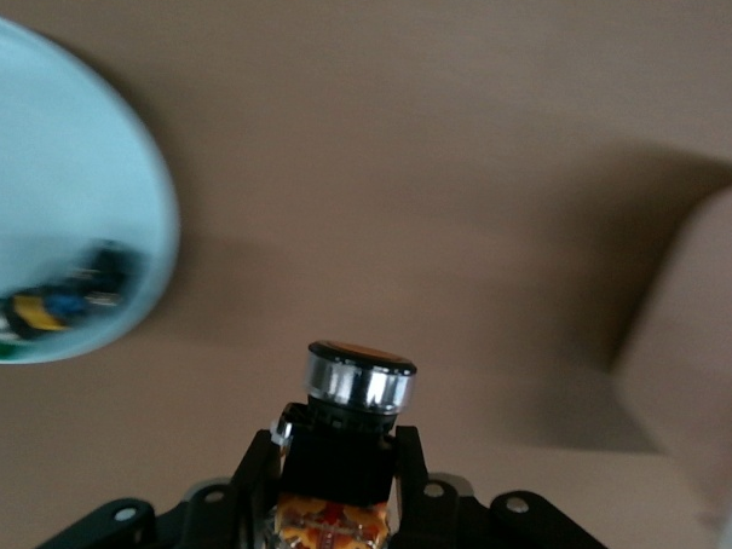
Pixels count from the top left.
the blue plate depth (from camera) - 253 millimetres.
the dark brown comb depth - Not in view.
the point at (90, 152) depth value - 252 millimetres.
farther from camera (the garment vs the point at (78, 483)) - No garment in view.
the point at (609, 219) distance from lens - 323 millimetres.
